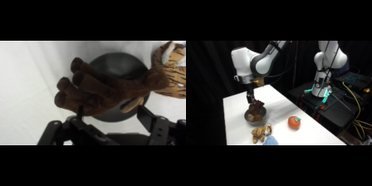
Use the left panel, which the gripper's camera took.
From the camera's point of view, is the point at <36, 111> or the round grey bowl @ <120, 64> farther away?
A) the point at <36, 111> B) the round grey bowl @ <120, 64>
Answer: A) the point at <36, 111>
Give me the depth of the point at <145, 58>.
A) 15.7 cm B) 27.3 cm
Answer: B) 27.3 cm
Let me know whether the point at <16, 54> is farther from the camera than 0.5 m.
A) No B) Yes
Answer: A) No
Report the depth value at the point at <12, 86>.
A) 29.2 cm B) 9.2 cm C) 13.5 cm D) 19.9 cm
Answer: A) 29.2 cm
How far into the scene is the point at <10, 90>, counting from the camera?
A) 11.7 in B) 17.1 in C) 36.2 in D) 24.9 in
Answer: A) 11.7 in
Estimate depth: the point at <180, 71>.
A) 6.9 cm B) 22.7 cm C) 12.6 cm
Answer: B) 22.7 cm
